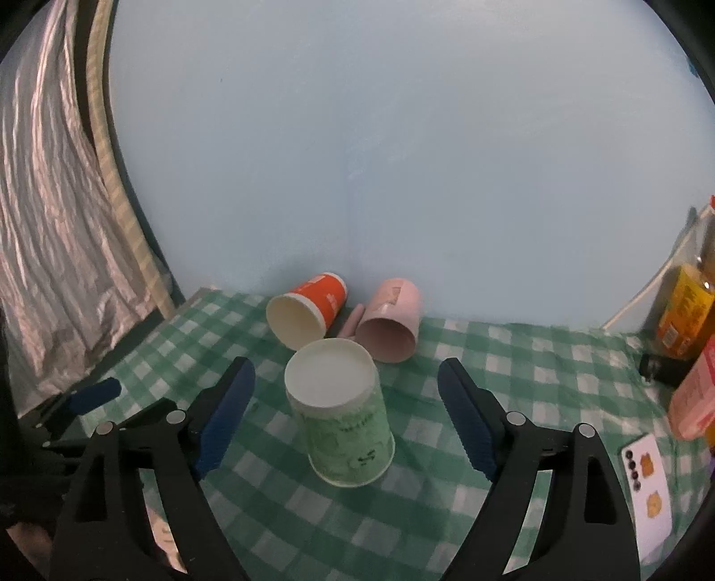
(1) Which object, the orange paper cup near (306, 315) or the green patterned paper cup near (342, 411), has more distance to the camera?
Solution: In this photo, of the orange paper cup near (306, 315) and the green patterned paper cup near (342, 411), the more distant one is the orange paper cup.
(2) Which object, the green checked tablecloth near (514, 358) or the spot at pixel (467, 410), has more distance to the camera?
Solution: In this photo, of the green checked tablecloth near (514, 358) and the spot at pixel (467, 410), the more distant one is the green checked tablecloth near (514, 358).
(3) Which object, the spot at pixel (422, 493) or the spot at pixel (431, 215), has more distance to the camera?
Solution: In this photo, of the spot at pixel (422, 493) and the spot at pixel (431, 215), the more distant one is the spot at pixel (431, 215).
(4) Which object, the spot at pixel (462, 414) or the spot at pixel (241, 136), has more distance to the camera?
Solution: In this photo, of the spot at pixel (462, 414) and the spot at pixel (241, 136), the more distant one is the spot at pixel (241, 136).
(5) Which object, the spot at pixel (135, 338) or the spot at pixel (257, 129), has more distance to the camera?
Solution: In this photo, of the spot at pixel (135, 338) and the spot at pixel (257, 129), the more distant one is the spot at pixel (135, 338).
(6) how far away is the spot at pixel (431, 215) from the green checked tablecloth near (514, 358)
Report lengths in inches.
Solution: The spot at pixel (431, 215) lies at a distance from the green checked tablecloth near (514, 358) of about 8.6 inches.
